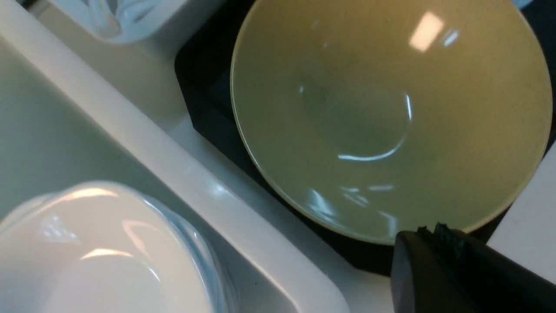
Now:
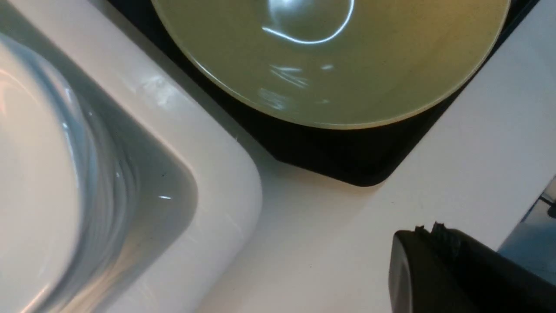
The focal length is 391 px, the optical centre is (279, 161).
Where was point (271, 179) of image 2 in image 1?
[352, 284]
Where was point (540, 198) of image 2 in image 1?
out of view
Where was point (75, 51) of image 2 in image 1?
[207, 214]
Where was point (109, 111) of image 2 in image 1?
[227, 252]
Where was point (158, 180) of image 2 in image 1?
[252, 288]
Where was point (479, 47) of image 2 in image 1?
[530, 162]
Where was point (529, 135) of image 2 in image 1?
out of view
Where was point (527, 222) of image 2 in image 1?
out of view
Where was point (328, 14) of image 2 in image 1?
[388, 132]
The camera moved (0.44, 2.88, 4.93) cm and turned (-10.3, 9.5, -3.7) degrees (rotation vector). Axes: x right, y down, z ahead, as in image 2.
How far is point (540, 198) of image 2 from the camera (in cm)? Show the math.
Same point in image 1: out of view, so can't triangulate
Depth by eye ≈ 33.7 cm
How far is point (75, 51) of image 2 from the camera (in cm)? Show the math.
Same point in image 1: (207, 214)
Lens distortion: small
With the camera's turn undone = (207, 214) rotated by (10.3, -9.5, 3.7) degrees = (137, 137)
Shift in y = 137 − 51 = 86 px
Pixels from centre = 137 − 161 = -24 px
Depth = (focal length × move down − pixels from centre × move ahead) / shift = (391 × 2.88 − (-24) × 4.93) / 86 = (1126.08 − (-118.32)) / 86 = 1244.4 / 86 = 14.5 cm
